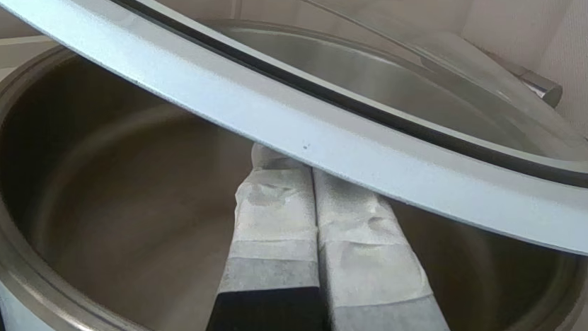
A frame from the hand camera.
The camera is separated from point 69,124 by 28.2 centimeters.
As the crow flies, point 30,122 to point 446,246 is 26.2 centimeters.
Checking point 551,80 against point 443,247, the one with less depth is point 443,247.
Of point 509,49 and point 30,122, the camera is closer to point 30,122.
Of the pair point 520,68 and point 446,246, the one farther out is point 520,68.
